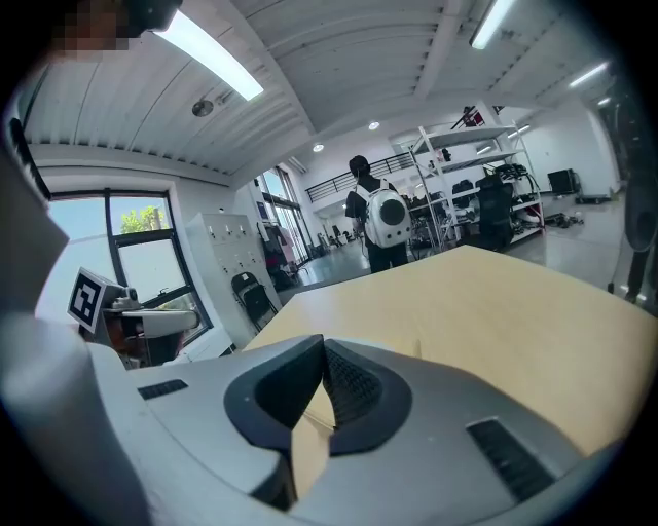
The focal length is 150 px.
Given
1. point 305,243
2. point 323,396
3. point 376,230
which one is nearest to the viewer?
point 323,396

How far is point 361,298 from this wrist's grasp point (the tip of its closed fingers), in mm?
498

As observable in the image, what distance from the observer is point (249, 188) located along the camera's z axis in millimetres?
3284

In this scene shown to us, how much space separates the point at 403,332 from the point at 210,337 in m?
2.26

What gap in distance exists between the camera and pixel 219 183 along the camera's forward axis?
2.31 m

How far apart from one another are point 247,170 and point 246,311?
8.056 feet

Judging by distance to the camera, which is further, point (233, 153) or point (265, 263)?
point (265, 263)

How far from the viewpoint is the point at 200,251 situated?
160.5cm

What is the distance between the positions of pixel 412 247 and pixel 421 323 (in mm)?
2546

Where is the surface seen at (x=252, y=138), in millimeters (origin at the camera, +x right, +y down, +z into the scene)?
(-1132, -1866, 1834)

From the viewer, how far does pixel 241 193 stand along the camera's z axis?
2952 mm

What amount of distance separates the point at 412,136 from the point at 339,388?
810.3 centimetres

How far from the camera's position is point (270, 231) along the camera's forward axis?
10.374ft

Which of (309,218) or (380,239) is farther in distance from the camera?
(309,218)

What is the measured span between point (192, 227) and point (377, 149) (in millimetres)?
6413

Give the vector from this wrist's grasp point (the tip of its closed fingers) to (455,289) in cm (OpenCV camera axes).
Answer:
(38.4, 2.6, 27.3)

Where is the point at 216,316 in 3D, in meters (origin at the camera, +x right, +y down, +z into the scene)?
(-1.527, 0.751, 1.804)

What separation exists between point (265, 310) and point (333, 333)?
74.80 inches

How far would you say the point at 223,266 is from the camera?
1.66 m

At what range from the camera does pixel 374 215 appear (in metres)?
1.08

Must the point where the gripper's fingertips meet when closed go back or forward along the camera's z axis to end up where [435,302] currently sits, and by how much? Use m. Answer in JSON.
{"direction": "forward", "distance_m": 0.265}

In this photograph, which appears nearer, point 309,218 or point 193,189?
point 193,189

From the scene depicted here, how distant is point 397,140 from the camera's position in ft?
16.93

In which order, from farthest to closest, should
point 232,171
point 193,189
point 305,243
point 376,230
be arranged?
point 305,243
point 232,171
point 193,189
point 376,230

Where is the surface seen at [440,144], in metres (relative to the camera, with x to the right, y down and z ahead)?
(1.648, -1.729, 1.652)

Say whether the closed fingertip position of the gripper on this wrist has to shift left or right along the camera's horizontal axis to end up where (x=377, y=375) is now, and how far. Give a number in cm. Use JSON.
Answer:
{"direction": "right", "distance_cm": 3.3}

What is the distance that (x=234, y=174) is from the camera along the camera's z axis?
250.1 centimetres
